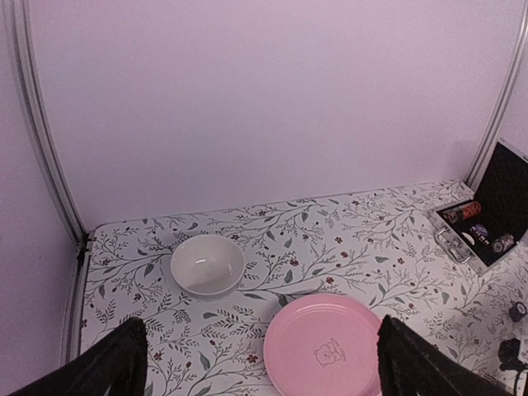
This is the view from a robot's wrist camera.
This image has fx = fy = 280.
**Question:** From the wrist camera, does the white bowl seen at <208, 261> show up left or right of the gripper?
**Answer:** The white bowl seen at <208, 261>? left.

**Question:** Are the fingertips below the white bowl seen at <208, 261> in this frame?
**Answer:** Yes.

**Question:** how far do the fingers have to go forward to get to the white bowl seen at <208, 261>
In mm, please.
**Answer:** 303 millimetres.

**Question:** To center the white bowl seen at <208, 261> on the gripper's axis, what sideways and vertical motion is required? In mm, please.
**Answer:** It's 91 millimetres to the left and 213 millimetres down in the gripper's frame.

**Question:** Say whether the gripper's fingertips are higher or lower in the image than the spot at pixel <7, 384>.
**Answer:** The gripper's fingertips are higher in the image.

